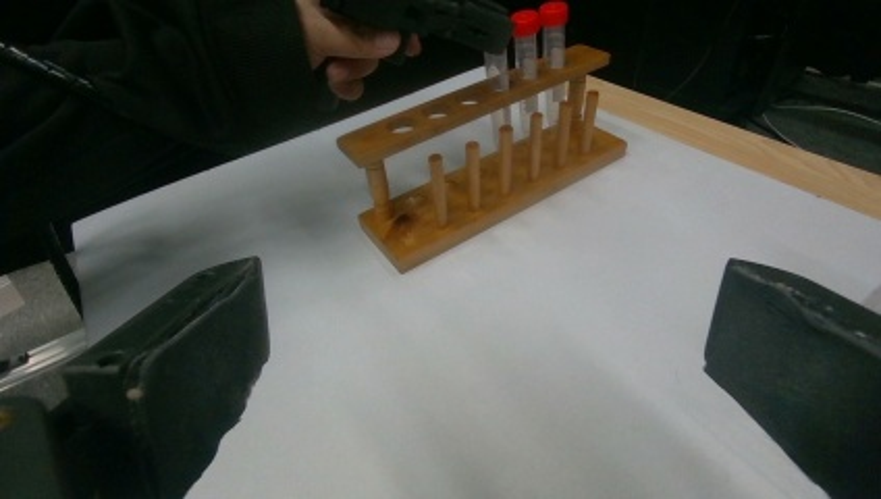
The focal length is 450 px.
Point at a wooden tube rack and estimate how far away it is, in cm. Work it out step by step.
Location: (416, 223)
Endpoints: (375, 202), (594, 117)
Apparent size = √((594 - 375)² + (202 - 117)²) = 235 px
True size ≈ 19.2 cm
Depth = focal length · true size / apparent size = 450 · 19.2 / 235 = 36.8 cm
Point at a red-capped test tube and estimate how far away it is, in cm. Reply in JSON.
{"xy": [524, 44], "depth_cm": 33.6}
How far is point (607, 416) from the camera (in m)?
0.238
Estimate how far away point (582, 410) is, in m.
0.242
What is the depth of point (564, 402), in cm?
24.6
